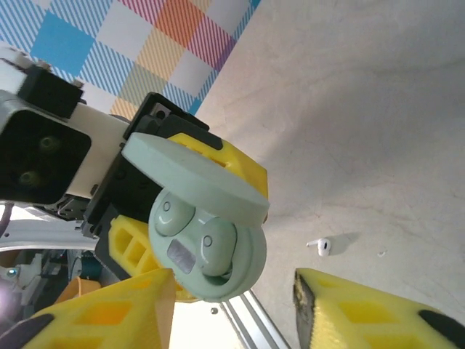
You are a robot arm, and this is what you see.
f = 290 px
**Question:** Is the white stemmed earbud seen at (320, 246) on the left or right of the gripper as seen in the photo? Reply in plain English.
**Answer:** Right, as far as I can tell.

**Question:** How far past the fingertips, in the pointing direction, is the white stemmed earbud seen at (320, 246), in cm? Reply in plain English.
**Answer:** 21.2 cm from the fingertips.

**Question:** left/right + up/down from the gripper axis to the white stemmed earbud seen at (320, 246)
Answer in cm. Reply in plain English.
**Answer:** It's 11.2 cm to the right and 16.3 cm down.

